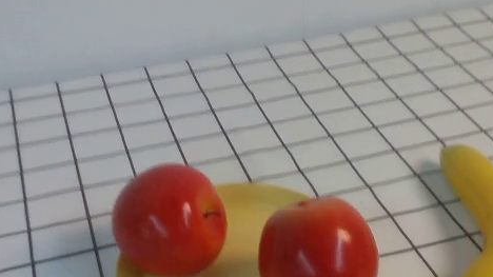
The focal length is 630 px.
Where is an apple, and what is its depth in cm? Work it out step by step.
Pixel: (169, 218)
Opposite edges: (112, 221), (227, 221)
Apparent size = 227 - 112 = 115 px
Real size ≈ 8.0 cm
Depth = focal length × real size / apparent size = 630 × 8.0 / 115 = 43.8 cm
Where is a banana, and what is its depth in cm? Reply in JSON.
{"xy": [490, 225], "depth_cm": 46.6}
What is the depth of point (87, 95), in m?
0.667
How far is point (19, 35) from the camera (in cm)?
65.5
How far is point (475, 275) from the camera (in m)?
0.436
